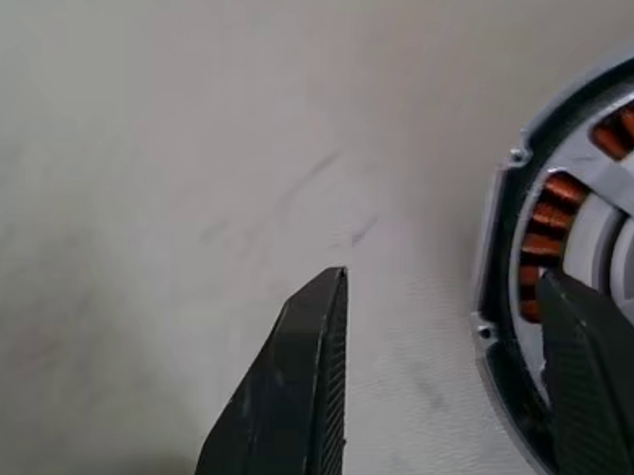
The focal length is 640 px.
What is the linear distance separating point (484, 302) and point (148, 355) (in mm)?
105

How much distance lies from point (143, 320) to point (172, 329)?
10 mm

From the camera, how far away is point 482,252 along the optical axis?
0.372 feet

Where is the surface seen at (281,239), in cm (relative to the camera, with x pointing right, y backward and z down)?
(-0.9, -17.1, 0.0)

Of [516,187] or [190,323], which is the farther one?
[190,323]

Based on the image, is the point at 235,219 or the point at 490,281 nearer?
the point at 490,281

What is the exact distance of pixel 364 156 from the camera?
0.163 m

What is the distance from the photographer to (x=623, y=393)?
2.72 inches

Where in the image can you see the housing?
(540, 196)

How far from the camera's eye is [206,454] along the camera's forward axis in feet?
0.221

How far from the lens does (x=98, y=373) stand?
0.612 feet

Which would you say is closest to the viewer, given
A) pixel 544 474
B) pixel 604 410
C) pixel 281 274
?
pixel 604 410

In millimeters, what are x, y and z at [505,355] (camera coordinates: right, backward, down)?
(31, -104, 19)

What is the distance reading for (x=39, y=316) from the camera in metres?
0.199

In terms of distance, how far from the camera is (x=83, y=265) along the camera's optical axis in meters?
0.196

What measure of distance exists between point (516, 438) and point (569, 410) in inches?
0.86

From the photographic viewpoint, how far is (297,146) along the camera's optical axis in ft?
0.567
